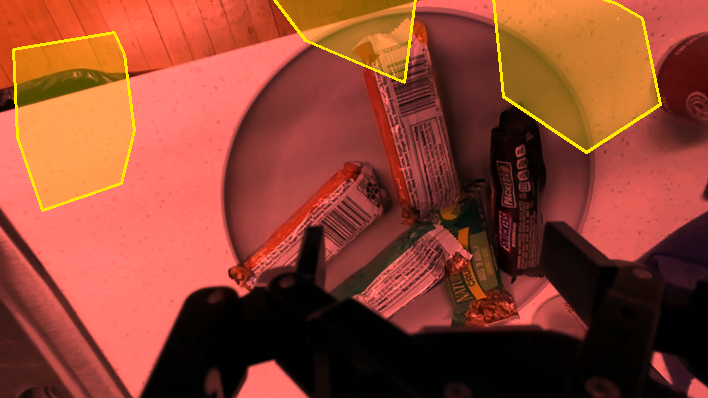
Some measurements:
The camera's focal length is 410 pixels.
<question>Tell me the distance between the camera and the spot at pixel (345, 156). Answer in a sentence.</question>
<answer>The camera sees the spot at pixel (345, 156) at a depth of 28.2 cm.</answer>
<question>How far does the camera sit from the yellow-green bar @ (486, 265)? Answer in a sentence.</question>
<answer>The range from the camera to the yellow-green bar @ (486, 265) is 29.3 cm.</answer>
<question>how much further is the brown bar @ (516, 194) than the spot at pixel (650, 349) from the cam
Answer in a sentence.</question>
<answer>Along the optical axis, the brown bar @ (516, 194) is offset behind the spot at pixel (650, 349) by 18.7 cm.</answer>
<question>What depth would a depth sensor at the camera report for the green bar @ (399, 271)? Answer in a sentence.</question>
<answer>The estimated depth of the green bar @ (399, 271) from the camera is 28.2 cm.</answer>
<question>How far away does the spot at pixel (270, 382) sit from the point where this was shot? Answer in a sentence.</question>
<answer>The z-distance from the camera to the spot at pixel (270, 382) is 36.1 cm.</answer>
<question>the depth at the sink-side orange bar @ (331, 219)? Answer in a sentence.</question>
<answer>The distance between the lens and the sink-side orange bar @ (331, 219) is 28.0 cm.</answer>
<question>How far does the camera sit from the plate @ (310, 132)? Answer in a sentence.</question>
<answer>Seen from the camera, the plate @ (310, 132) lies at a depth of 27.3 cm.</answer>
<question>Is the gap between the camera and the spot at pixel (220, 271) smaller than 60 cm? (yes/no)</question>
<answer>Yes</answer>
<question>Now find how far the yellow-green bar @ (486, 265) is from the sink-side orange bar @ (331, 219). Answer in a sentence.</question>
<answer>Taking depth into account, the sink-side orange bar @ (331, 219) and the yellow-green bar @ (486, 265) are 11.7 cm apart.</answer>
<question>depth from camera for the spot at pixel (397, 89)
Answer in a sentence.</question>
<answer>The spot at pixel (397, 89) has a depth from the camera of 25.7 cm.</answer>
